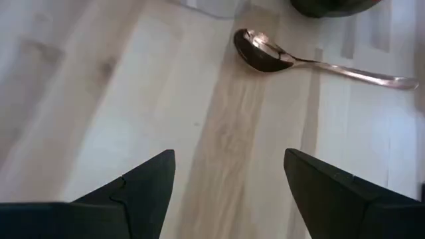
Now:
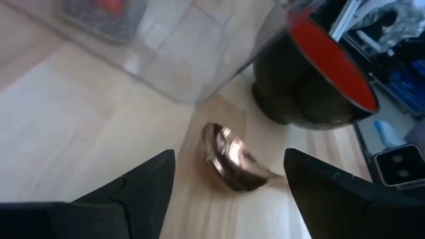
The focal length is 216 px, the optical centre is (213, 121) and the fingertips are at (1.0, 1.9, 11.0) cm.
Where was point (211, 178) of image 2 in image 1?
[246, 66]
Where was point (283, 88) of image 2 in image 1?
out of view
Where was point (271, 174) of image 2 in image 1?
[296, 60]
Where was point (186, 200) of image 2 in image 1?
[230, 80]
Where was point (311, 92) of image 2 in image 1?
out of view
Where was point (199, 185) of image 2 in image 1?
[238, 70]
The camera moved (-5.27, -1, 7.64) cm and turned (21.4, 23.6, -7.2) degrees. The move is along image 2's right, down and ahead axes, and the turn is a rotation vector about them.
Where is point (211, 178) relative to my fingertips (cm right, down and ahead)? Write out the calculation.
Same point in image 1: (246, 66)
Lens distortion: small
With the camera's turn undone = (246, 66) rotated by (-21.4, -23.6, 7.2) degrees = (156, 147)
Shift in x = 156 - 211 = -55 px
Pixels from centre = 156 - 213 = -57 px
Depth = (focal length * move right - pixels from centre * move ahead) / shift = (216 * (-5.27) - (-57) * 7.64) / (-55) = (-1138.32 - (-435.48)) / (-55) = -702.84 / (-55) = 12.8 cm
Right of the camera = (x - centre x) * depth / focal length = (211 - 213) * 12.8 / 216 = -0.1 cm
Down from the camera = (y - centre y) * depth / focal length = (178 - 121) * 12.8 / 216 = 3.4 cm
Offset = (right, down, depth) - fingertips = (-0.1, 3.4, 12.8) - (1.0, 1.9, 11.0) = (-1.1, 1.5, 1.8) cm
Would closing now pinch that exact spot? no
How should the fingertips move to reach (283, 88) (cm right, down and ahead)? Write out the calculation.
Same point in image 1: out of view, so can't triangulate
Depth ~ 15.7 cm
Right of the camera = (x - centre x) * depth / focal length = (283 - 213) * 15.7 / 216 = 5.1 cm
Down from the camera = (y - centre y) * depth / focal length = (88 - 121) * 15.7 / 216 = -2.4 cm
Offset = (right, down, depth) - fingertips = (5.1, -2.4, 15.7) - (1.0, 1.9, 11.0) = (4.1, -4.3, 4.7) cm
Would closing now pinch that exact spot? no
